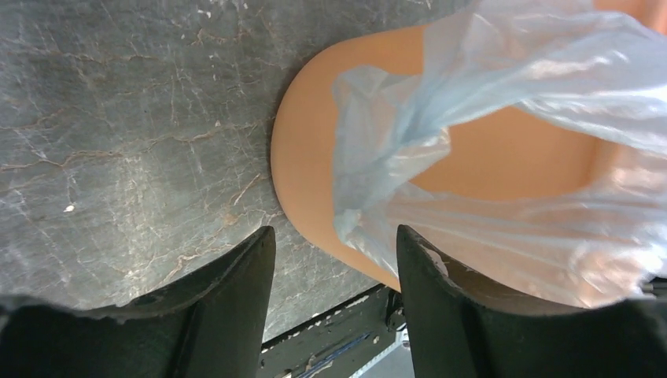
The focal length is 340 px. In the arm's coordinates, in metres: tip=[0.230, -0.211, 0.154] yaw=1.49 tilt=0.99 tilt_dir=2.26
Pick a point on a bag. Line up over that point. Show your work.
Bag: at (554, 58)
Going straight down, the gripper lands at: (185, 180)
Gap right in the picture: about 0.076 m
Gap up in the picture: about 0.073 m
Picture right, in the arm's axes = (cos(yaw), sin(yaw)) = (cos(1.49), sin(1.49)) = (0.081, 0.997)
Picture up, in the arm's axes = (-sin(yaw), cos(yaw)) = (-0.997, 0.081)
Move = gap right * picture right + gap up * picture up = 0.076 * (0.081, 0.997) + 0.073 * (-0.997, 0.081) = (-0.067, 0.082) m
Target = tip + move = (0.230, -0.211) + (-0.067, 0.082) = (0.163, -0.129) m
Length of the move = sqrt((-0.067)^2 + 0.082^2) = 0.106 m
Lined up already (within 0.02 m)? 0.106 >= 0.02, so no
